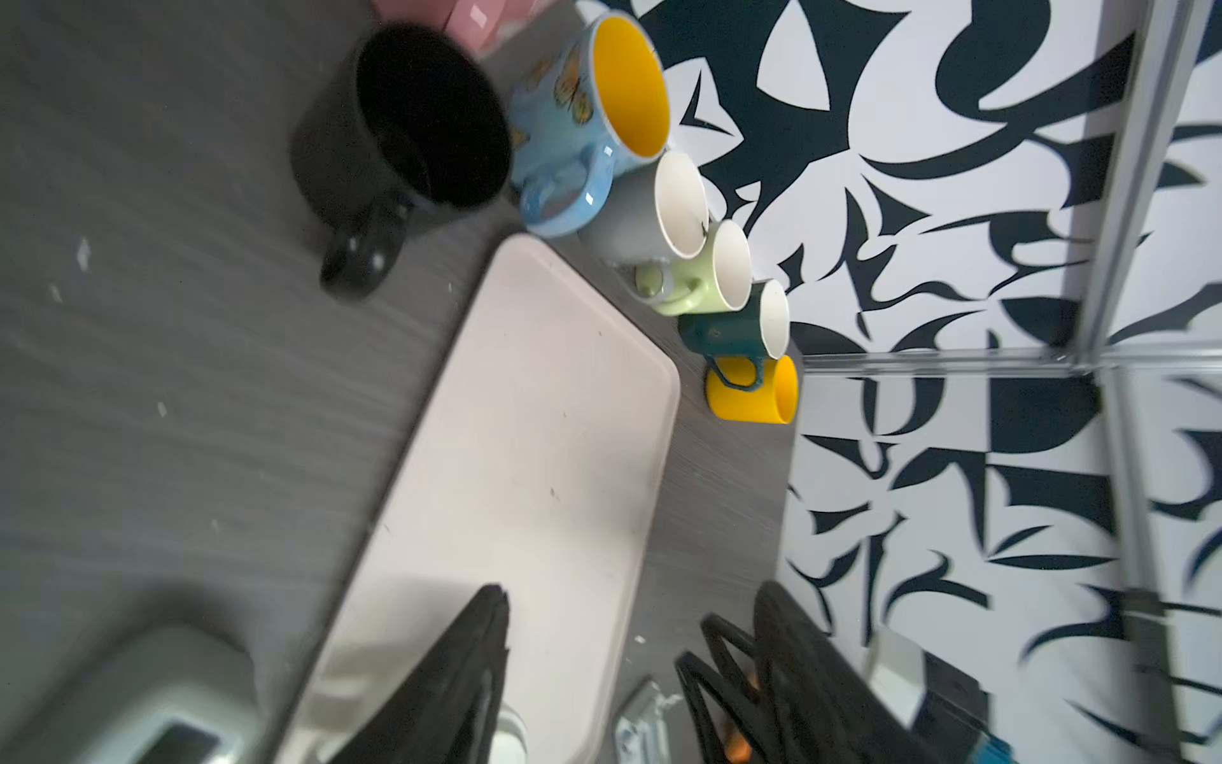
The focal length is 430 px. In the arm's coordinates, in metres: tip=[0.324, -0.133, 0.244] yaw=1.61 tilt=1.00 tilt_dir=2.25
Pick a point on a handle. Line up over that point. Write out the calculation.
Handle: at (549, 226)
Going straight down, the gripper lands at: (308, 482)
Error right in the picture ≈ 0.119 m
Error up in the picture ≈ 0.154 m
Picture right, in the arm's axes = (cos(yaw), sin(yaw)) = (cos(1.61), sin(1.61)) = (-0.039, 0.999)
Picture up, in the arm's axes = (-sin(yaw), cos(yaw)) = (-0.999, -0.039)
Move = error right * picture right + error up * picture up = 0.119 * (-0.039, 0.999) + 0.154 * (-0.999, -0.039) = (-0.158, 0.113) m
New position = tip + move = (0.324, -0.133) + (-0.158, 0.113) = (0.166, -0.020) m
Distance to move = sqrt((-0.158)^2 + 0.113^2) = 0.194 m
Already lined up (within 0.02 m)? 0.194 >= 0.02, so no
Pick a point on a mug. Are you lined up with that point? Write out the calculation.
Mug: at (587, 104)
Going straight down, the gripper lands at: (308, 482)
Error right in the picture ≈ 0.106 m
Error up in the picture ≈ 0.210 m
Picture right, in the arm's axes = (cos(yaw), sin(yaw)) = (cos(1.61), sin(1.61)) = (-0.039, 0.999)
Picture up, in the arm's axes = (-sin(yaw), cos(yaw)) = (-0.999, -0.039)
Move = error right * picture right + error up * picture up = 0.106 * (-0.039, 0.999) + 0.210 * (-0.999, -0.039) = (-0.214, 0.098) m
New position = tip + move = (0.324, -0.133) + (-0.214, 0.098) = (0.110, -0.035) m
Distance to move = sqrt((-0.214)^2 + 0.098^2) = 0.235 m
Lined up (within 0.02 m)? 0.235 >= 0.02, so no
